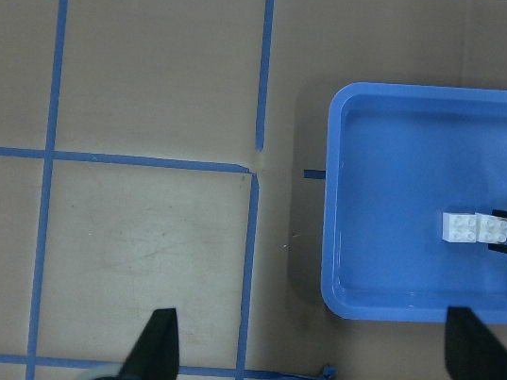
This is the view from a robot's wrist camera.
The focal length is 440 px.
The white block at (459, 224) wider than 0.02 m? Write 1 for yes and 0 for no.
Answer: 1
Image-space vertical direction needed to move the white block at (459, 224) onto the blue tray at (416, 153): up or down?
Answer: up
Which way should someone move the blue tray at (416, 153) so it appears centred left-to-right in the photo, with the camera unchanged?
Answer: left
